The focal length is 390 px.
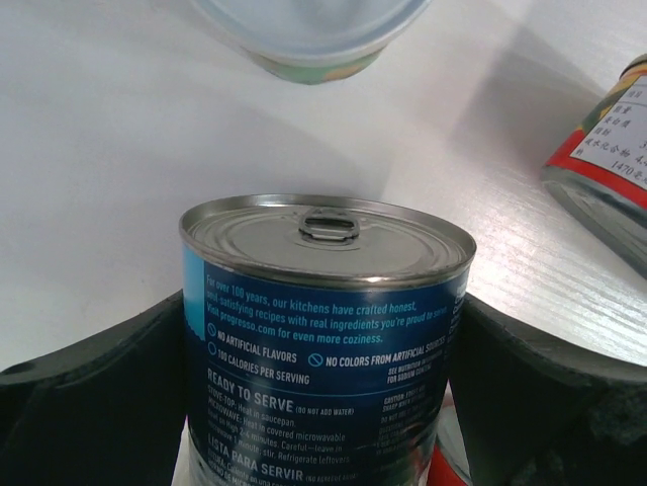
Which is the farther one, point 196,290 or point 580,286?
point 580,286

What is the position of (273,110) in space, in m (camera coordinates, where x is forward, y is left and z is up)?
(0.153, 0.021, 0.052)

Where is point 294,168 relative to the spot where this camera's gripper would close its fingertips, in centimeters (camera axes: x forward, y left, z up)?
(1.0, 1.1, 4.9)

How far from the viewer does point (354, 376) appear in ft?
0.276

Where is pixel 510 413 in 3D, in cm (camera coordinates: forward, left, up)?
(8.9, -4.2, -3.9)

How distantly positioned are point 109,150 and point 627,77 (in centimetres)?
18.5

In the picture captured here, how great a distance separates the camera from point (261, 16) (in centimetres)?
8.5

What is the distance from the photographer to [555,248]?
170mm

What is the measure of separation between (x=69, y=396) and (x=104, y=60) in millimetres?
130

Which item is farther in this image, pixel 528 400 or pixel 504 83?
pixel 504 83

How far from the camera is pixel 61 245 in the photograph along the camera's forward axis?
16.6 cm

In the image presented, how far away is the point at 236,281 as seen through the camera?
0.084 m

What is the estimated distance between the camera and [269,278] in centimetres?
8.1

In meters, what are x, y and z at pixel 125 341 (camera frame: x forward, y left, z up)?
(0.090, 0.046, -0.023)

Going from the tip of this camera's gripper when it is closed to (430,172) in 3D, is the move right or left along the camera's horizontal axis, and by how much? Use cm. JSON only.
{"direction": "right", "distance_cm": 4.4}

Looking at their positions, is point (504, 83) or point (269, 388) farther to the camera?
point (504, 83)

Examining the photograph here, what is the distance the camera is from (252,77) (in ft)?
0.490

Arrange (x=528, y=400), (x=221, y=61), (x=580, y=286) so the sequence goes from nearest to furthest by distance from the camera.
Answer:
(x=528, y=400)
(x=221, y=61)
(x=580, y=286)

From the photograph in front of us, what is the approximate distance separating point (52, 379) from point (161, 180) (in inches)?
4.25

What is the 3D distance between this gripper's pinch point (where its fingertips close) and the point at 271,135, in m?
0.065

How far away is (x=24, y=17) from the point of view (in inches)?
5.62

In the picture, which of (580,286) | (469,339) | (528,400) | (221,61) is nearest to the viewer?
(528,400)

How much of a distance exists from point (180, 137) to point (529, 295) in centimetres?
16.4

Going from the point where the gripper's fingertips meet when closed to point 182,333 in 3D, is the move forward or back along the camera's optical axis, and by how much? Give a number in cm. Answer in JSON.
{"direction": "back", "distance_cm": 2.9}

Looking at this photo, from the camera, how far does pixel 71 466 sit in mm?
71

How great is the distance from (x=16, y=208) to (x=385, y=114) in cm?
15.6

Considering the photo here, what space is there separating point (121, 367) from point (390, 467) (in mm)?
67
